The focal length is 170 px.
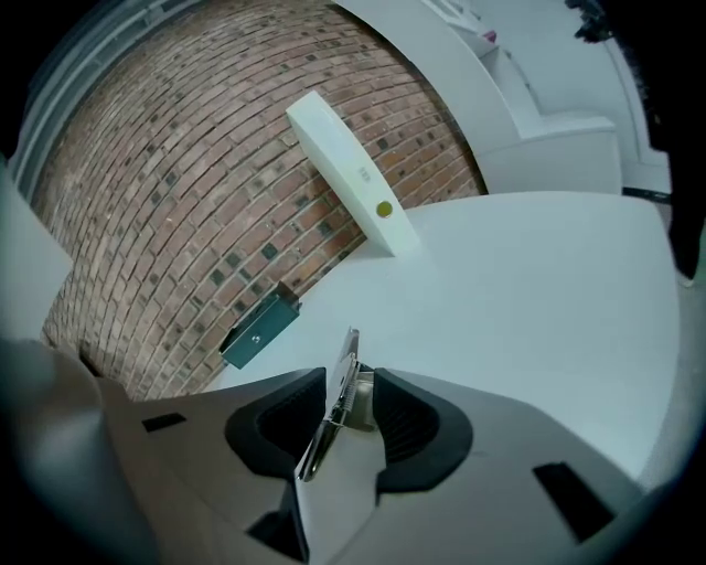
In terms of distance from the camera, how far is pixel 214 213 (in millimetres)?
399

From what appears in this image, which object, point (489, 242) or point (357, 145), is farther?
point (357, 145)

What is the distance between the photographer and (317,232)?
0.512 metres

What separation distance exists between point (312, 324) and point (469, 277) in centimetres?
27.6

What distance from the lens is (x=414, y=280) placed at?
22.5 centimetres

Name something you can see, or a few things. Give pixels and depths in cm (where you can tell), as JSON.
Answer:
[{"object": "cream panel", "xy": [351, 171], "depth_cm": 24.0}, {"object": "clip", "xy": [334, 414]}, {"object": "dark green box", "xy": [259, 327], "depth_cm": 38.2}]

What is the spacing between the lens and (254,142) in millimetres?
377

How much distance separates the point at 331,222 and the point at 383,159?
1.012 feet

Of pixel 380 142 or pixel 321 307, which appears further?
pixel 380 142

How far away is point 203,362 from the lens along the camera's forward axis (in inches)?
18.96

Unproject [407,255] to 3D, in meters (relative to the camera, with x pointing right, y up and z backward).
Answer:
(0.104, 0.053, -0.289)

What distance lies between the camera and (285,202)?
1.509ft

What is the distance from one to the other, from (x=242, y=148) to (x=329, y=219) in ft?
1.190

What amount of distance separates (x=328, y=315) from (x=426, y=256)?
0.666 feet

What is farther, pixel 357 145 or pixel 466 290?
pixel 357 145

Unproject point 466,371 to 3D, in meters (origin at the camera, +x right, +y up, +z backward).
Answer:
(0.087, -0.065, -0.102)

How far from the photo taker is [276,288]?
20.29 inches

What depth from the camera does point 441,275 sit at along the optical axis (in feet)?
0.643
